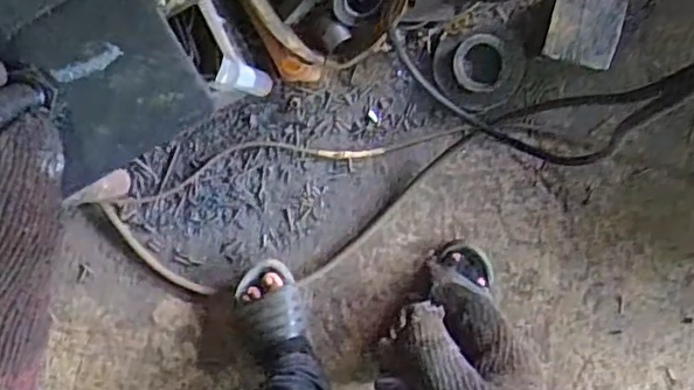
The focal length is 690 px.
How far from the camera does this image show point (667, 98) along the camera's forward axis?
101.7cm

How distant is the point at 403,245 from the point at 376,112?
0.217m

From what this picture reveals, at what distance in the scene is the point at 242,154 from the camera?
1.089 meters

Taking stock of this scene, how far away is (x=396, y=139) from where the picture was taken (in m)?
1.077

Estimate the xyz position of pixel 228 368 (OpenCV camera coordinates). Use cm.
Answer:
(-19.6, 28.7, 113.8)

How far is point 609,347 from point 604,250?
155 mm

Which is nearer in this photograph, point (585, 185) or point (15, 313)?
point (15, 313)

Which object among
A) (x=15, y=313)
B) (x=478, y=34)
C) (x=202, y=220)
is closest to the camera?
(x=15, y=313)

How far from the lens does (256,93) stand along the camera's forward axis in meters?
1.068

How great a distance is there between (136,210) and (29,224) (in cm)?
96.3

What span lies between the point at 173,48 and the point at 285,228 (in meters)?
0.905

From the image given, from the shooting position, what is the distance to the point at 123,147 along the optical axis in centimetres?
21.5

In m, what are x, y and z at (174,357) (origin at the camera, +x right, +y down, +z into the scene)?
(-0.286, 0.270, 1.139)

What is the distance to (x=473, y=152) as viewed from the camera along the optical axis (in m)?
1.066

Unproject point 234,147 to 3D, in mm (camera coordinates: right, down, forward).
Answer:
(-179, -75, 1088)

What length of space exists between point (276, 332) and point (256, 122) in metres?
0.329

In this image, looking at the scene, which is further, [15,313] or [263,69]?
[263,69]

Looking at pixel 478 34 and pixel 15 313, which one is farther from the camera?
pixel 478 34

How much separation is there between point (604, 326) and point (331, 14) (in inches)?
25.41

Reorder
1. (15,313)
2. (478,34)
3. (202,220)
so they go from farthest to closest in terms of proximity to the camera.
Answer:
(202,220)
(478,34)
(15,313)

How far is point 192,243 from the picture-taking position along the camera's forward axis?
1.117 m

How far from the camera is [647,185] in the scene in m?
1.055

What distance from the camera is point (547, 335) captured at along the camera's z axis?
3.575ft
